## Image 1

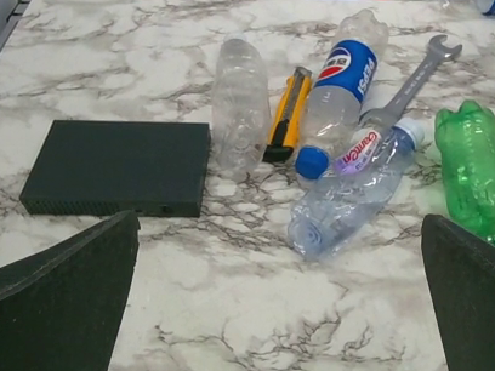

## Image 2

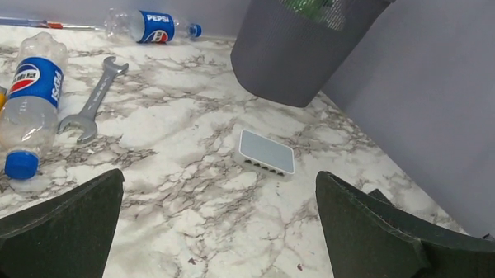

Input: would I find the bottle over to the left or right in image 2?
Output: Left.
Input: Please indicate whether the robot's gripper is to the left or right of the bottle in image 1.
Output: Left.
